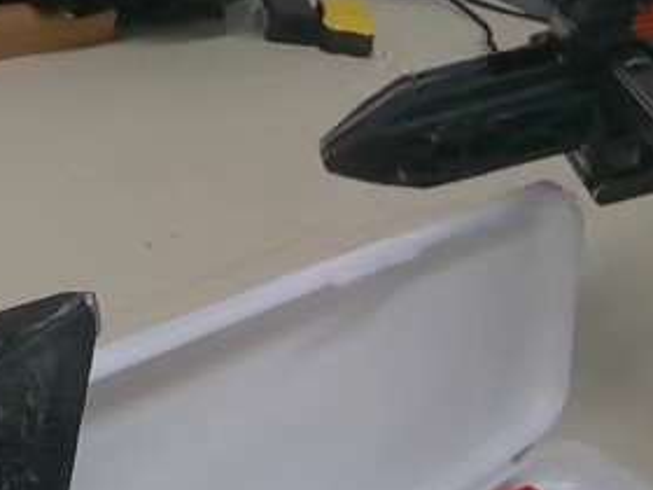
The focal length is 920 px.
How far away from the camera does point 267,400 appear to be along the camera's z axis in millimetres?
211

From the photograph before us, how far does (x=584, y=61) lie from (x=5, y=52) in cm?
38.3

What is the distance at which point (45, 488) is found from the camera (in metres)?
0.085

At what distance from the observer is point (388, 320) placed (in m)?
0.235

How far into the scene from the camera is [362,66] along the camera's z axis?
1.989 ft

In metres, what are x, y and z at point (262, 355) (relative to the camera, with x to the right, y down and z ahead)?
(-0.014, 0.025, 0.205)

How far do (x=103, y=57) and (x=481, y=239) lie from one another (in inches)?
14.07

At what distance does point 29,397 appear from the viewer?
0.082 metres

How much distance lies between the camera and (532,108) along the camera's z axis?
0.229m

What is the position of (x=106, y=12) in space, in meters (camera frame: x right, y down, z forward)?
(-0.129, -0.136, 0.539)

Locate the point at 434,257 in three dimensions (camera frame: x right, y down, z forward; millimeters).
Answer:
(28, 3, 239)

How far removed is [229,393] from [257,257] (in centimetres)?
19.6

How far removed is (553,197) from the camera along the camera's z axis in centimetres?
27.1

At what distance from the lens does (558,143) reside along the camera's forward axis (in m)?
0.235

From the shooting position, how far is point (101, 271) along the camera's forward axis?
0.371 metres

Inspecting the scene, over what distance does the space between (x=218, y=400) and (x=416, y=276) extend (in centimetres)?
6.5
